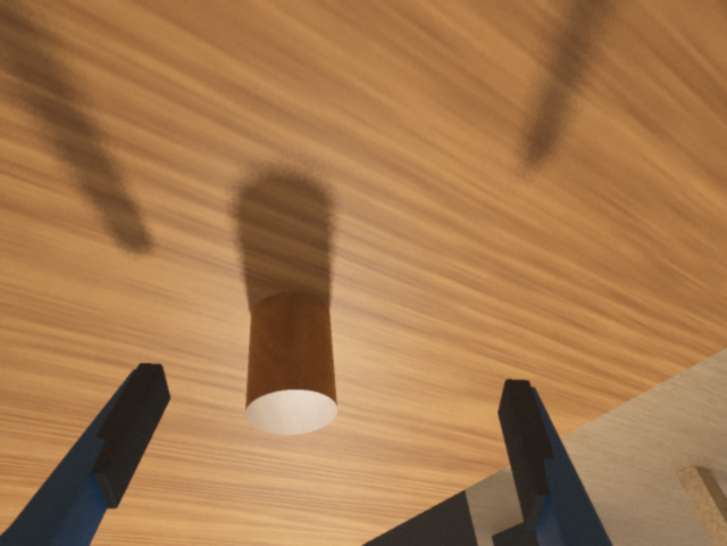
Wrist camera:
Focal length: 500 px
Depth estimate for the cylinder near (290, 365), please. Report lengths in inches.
about 5 inches
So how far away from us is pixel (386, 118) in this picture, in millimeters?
about 116 millimeters
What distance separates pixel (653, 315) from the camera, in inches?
about 7 inches
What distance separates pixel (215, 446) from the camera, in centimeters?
about 23 centimeters
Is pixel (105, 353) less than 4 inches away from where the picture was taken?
no
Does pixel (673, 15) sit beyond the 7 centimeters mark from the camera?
yes
